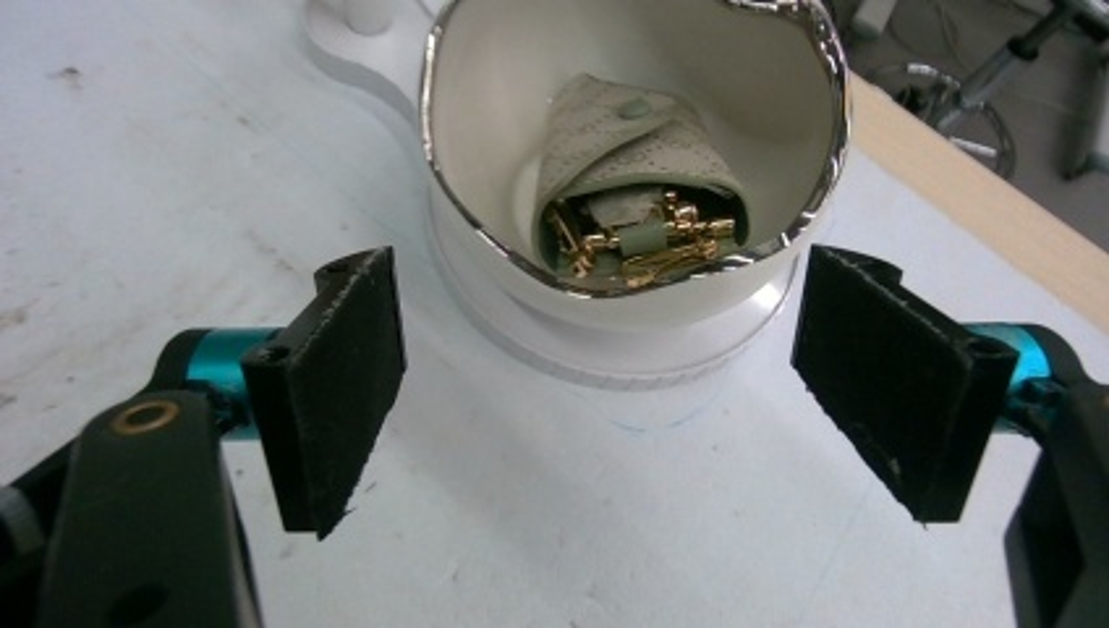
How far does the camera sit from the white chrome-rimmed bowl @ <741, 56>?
18.0cm
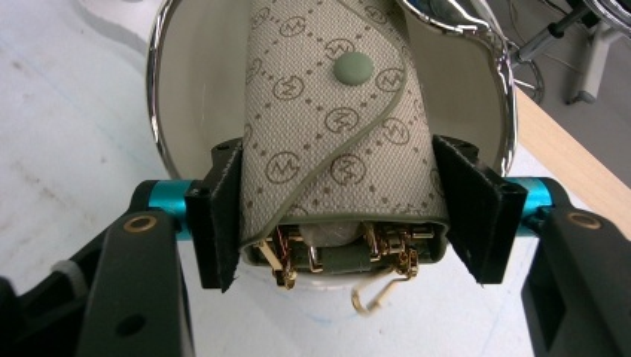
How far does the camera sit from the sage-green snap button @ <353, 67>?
9.2cm
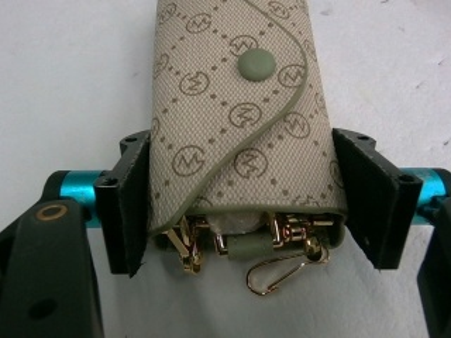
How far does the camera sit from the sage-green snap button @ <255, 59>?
8.6cm
